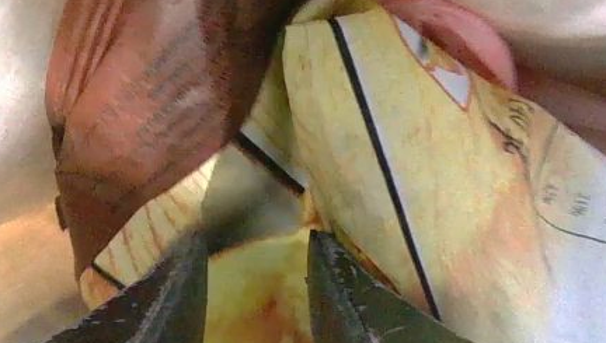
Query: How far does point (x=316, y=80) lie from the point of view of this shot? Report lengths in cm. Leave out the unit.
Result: 11.5
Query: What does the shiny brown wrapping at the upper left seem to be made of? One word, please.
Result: Plastic
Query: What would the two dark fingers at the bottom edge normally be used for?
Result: Gripping and picking up objects
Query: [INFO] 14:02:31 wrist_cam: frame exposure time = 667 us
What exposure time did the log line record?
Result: 667 us
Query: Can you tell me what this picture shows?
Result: A close-up of crumpled, printed yellow and brown wrappers, with two dark gripper fingers reaching in from the bottom edge.
